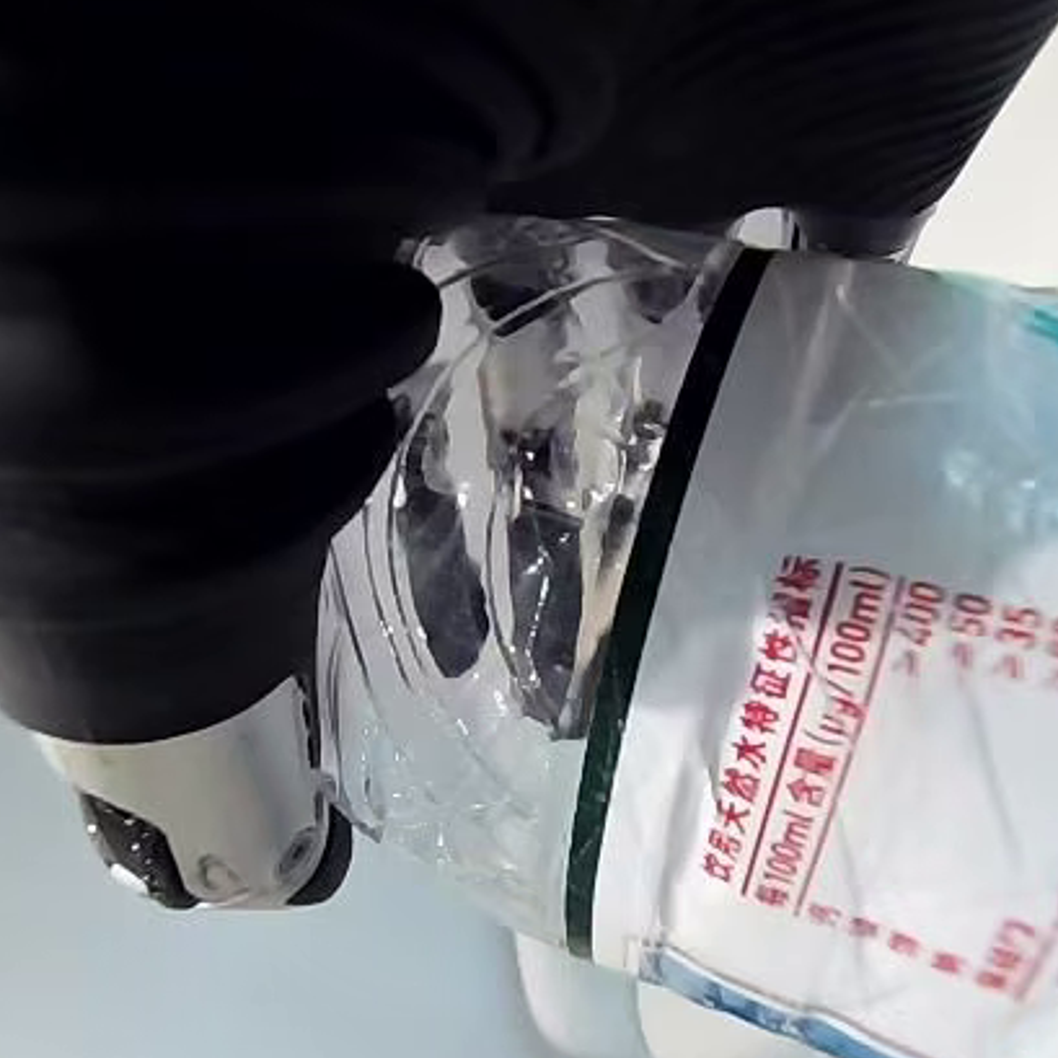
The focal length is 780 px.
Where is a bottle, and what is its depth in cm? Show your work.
Pixel: (880, 655)
Endpoints: (839, 1055), (949, 274)
Span in pixels = √((949 − 839)² + (1055 − 274)²) = 789 px
Real span ≈ 7.5 cm
Distance from the camera = focal length × real span ÷ span in pixels = 780 × 7.5 ÷ 789 = 7.4 cm
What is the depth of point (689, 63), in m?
0.06
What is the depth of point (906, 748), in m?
0.07
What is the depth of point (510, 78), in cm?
5.0
